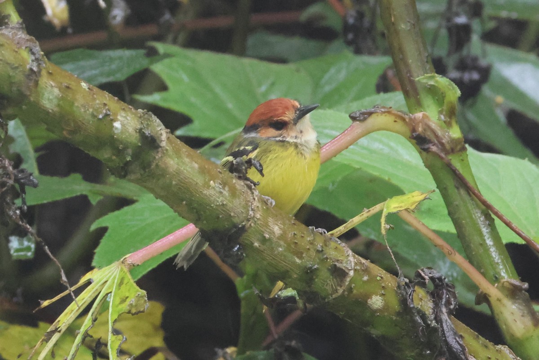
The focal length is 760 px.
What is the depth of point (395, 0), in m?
0.299
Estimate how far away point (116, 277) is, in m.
0.239
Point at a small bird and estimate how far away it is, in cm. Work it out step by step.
Position in the image: (271, 159)
Edge pixels: (185, 267), (316, 104)
Size in pixels = √((316 - 185)² + (267 - 104)²) = 209 px
True size ≈ 9.4 cm
Depth = focal length · true size / size in pixels = 760 · 9.4 / 209 = 34.2 cm
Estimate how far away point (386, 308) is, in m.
0.261
